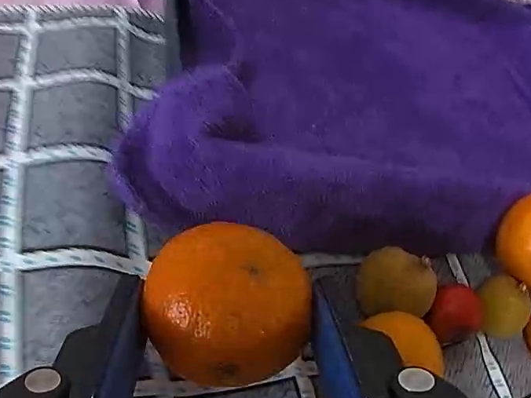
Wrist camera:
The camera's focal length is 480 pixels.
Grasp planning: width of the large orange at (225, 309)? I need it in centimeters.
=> 3.8 cm.
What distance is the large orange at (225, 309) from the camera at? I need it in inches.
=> 3.9 in.
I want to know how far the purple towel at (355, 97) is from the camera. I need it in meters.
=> 0.226 m.
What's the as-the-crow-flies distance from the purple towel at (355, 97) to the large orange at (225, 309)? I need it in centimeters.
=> 15.5 cm.
